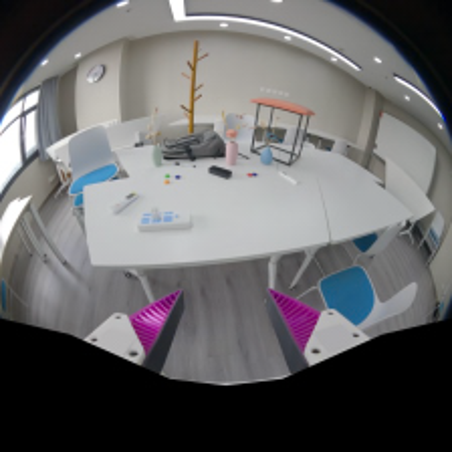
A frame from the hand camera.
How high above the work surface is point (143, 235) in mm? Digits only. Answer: 0
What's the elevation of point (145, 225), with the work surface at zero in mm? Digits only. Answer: 31
